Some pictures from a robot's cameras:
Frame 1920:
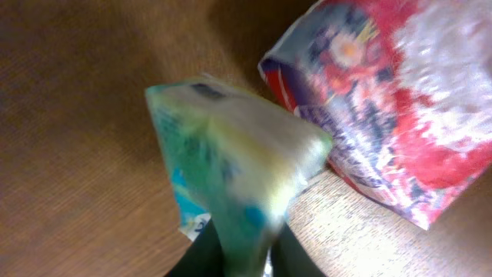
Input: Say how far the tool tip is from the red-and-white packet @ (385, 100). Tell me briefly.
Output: 8.5 cm, roughly.
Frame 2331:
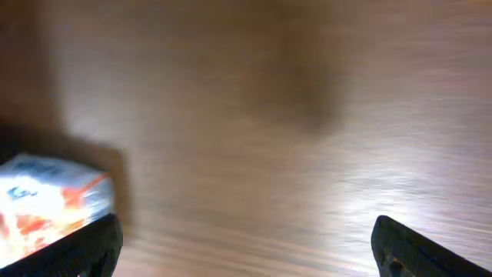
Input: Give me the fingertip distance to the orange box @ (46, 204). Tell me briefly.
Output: Approximately 11.3 cm.
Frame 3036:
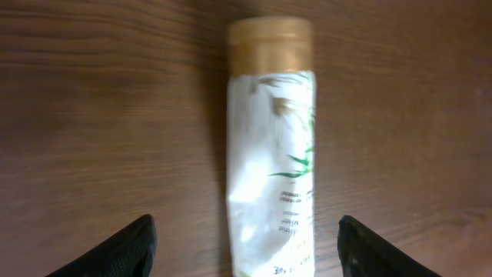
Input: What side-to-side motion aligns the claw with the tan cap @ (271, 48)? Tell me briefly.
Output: 1.4 cm to the right, approximately.
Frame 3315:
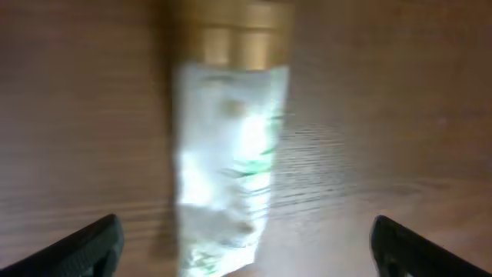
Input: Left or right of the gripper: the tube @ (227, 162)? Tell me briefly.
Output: For the tube @ (227, 162), it's left.
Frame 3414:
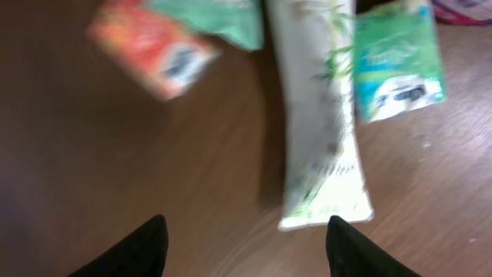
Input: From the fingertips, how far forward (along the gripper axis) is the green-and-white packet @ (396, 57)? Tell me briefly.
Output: Approx. 10.3 cm.
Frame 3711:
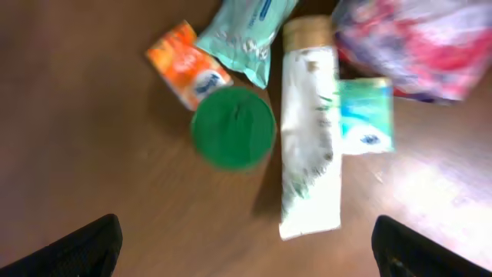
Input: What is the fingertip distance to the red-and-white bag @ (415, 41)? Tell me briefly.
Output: The gap is 23.6 cm.
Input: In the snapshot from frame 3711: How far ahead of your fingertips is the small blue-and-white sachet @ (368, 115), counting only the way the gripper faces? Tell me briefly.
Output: Estimated 17.1 cm.
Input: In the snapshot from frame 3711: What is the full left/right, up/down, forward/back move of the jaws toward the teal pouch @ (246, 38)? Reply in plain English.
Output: 0.1 cm to the right, 5.8 cm up and 19.2 cm forward, gripper frame.
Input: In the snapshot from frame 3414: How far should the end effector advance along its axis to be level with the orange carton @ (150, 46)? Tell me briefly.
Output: Estimated 13.1 cm.
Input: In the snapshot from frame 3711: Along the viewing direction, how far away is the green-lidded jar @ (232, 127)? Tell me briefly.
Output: Its depth is about 20.2 cm.
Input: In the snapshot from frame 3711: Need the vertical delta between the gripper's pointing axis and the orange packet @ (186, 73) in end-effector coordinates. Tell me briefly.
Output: The orange packet @ (186, 73) is 2.4 cm up.
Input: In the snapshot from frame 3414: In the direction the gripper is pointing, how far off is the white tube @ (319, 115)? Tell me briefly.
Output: Approx. 11.5 cm.
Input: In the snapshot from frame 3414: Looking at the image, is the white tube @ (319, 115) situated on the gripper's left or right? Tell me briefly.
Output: I'd say right.
